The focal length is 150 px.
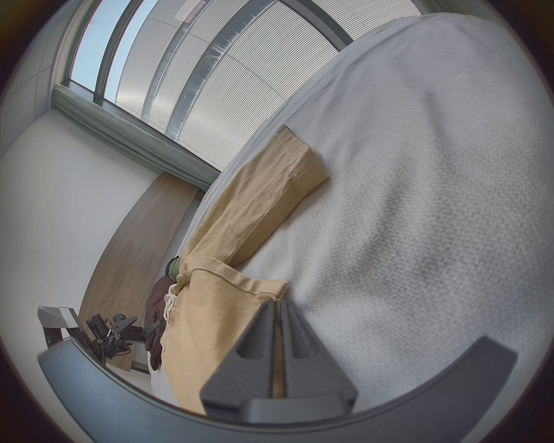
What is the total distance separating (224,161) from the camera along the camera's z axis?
4.045ft

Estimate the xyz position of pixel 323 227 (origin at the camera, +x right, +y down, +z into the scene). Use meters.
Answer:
(0.029, 0.004, 0.089)

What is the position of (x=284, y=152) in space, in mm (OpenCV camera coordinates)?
(11, -101, 206)

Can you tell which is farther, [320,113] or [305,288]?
[320,113]

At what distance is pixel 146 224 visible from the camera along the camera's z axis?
876mm

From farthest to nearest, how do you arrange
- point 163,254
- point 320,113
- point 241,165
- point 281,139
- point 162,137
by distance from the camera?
point 162,137 > point 163,254 > point 241,165 > point 281,139 > point 320,113

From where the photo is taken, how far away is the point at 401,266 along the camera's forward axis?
0.150 ft

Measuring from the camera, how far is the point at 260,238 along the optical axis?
132mm

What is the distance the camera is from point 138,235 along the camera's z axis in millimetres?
808

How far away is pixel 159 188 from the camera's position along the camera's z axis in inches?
41.84

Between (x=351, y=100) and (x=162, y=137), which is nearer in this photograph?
(x=351, y=100)

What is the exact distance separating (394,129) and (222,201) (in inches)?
11.74

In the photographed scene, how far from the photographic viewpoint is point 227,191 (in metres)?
0.30

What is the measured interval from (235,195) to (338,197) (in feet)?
0.72

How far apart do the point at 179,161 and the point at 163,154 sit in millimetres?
159

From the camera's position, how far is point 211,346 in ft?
0.22

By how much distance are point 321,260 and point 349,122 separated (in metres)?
0.13

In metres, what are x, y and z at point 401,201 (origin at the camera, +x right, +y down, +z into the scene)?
(0.057, -0.009, 0.056)

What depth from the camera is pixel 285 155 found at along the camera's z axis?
0.625 feet

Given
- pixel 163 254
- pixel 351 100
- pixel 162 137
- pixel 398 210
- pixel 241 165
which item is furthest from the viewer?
pixel 162 137

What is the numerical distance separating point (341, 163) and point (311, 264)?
75 millimetres

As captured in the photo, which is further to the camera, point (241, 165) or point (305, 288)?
point (241, 165)

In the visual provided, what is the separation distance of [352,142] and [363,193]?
55 millimetres
